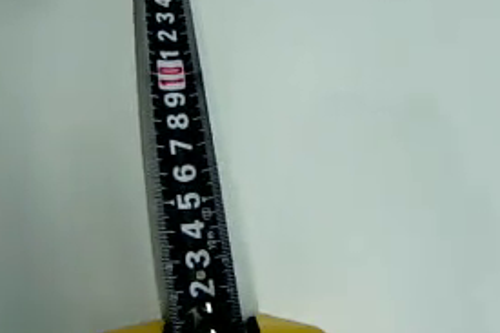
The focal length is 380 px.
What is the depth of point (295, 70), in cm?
16.2
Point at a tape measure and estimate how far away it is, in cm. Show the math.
Pixel: (188, 208)
Endpoints: (143, 131), (208, 120)
Size in the image = sqrt((208 - 143)^2 + (131 - 120)^2) = 66 px
Physical size: about 2.5 cm
Depth = focal length * physical size / size in the image = 380 * 2.5 / 66 = 14.4 cm
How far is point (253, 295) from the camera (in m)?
0.131
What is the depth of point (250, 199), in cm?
14.3
